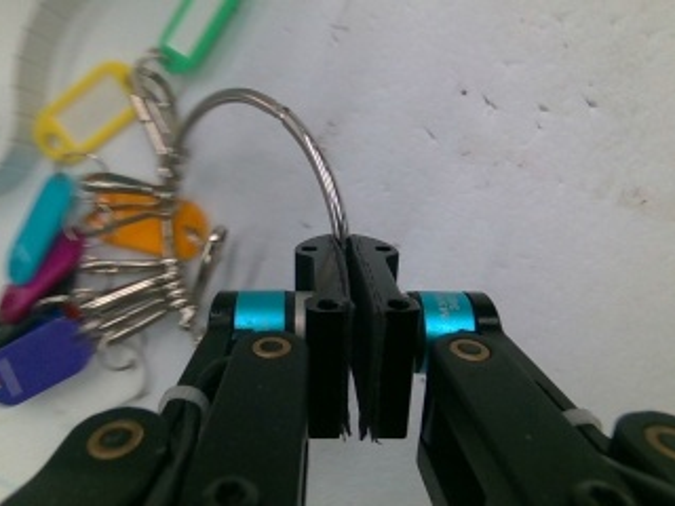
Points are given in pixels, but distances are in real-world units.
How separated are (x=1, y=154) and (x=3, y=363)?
78mm

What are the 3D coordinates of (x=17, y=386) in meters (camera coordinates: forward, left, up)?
(0.160, 0.119, -0.050)

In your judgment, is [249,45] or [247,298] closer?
[247,298]

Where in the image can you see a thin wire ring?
(298,133)

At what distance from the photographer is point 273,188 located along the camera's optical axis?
0.534 feet

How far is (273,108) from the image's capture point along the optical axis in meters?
0.159

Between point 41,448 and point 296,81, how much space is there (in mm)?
179

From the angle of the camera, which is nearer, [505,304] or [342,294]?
[342,294]

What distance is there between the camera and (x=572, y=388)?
15.7 cm

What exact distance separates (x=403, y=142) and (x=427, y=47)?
0.105 feet

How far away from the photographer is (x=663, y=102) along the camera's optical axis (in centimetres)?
15.0

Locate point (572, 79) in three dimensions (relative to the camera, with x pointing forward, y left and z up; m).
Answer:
(0.152, -0.074, 0.055)

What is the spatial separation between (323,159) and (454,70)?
2.04 inches

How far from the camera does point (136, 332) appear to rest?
164mm

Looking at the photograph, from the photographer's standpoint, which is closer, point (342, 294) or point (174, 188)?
point (342, 294)

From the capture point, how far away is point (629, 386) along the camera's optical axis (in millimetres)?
155

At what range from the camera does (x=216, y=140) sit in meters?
0.164

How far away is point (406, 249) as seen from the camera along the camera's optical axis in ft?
0.523
